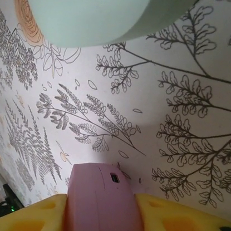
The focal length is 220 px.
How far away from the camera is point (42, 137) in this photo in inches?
7.42

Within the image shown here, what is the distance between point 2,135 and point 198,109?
1.090 feet

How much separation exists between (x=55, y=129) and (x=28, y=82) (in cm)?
4.5

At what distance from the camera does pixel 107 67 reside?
0.094 m

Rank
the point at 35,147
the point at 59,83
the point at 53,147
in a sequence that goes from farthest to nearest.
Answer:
the point at 35,147
the point at 53,147
the point at 59,83

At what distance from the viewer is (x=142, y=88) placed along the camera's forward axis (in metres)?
0.083

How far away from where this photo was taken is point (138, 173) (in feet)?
0.336

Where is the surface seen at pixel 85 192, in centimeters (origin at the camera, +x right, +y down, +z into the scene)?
(-1.1, 2.9, 8.0)

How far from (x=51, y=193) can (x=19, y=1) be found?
180mm

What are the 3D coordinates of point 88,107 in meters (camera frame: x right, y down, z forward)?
(-0.014, -0.004, 0.115)

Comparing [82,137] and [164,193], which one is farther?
[82,137]

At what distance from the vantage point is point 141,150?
9.6 cm

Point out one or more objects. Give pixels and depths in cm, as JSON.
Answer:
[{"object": "charging case", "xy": [101, 211], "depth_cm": 7.3}]

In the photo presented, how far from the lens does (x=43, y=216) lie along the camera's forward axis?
2.72 inches

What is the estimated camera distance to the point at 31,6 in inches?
2.98

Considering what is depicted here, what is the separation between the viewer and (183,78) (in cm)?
7.0

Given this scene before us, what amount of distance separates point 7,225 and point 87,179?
3.3cm

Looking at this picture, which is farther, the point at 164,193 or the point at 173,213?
the point at 164,193
